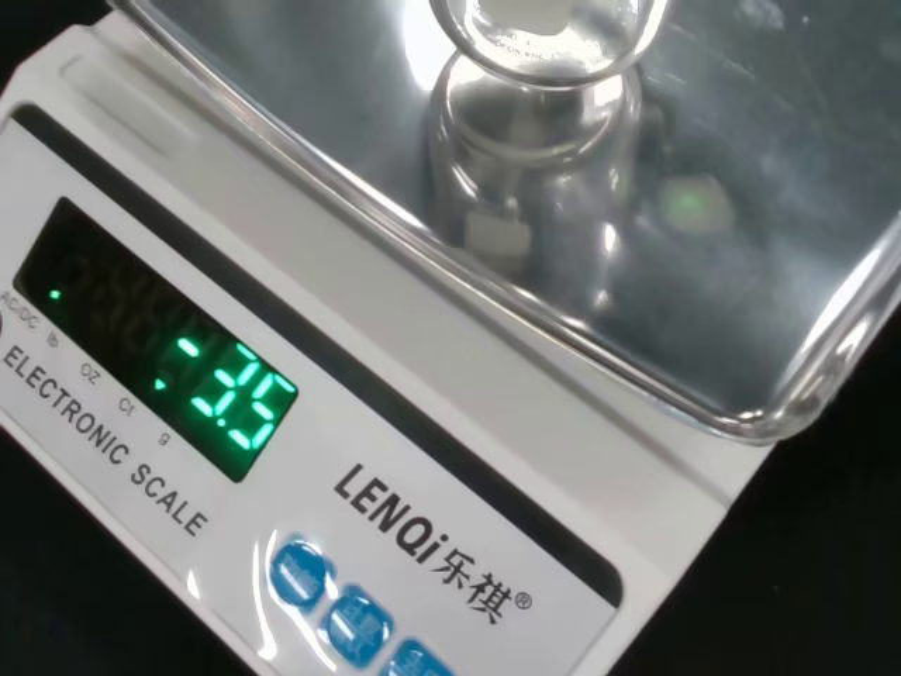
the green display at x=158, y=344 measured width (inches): 1
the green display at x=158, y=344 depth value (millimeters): 192
